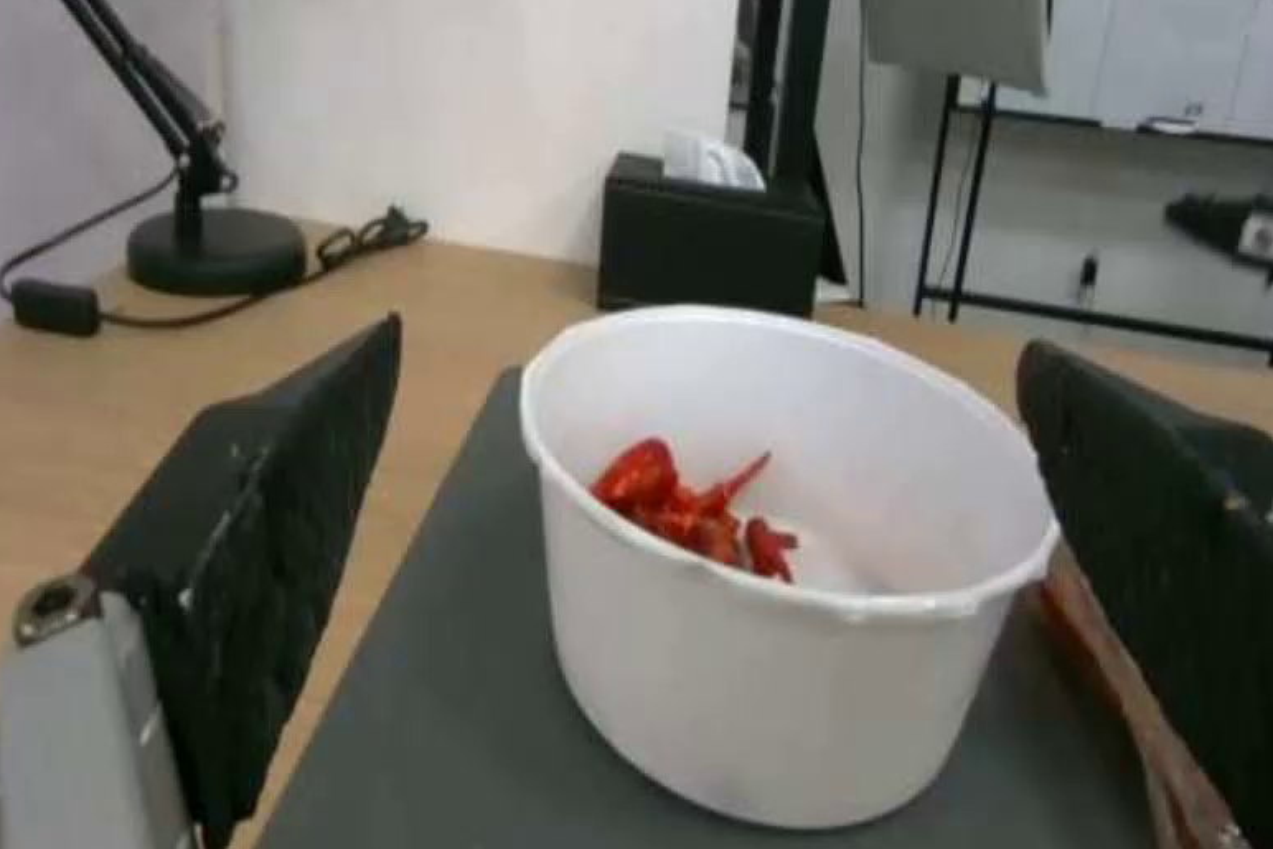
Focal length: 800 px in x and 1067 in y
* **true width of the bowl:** 17.8cm
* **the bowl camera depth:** 26.1cm
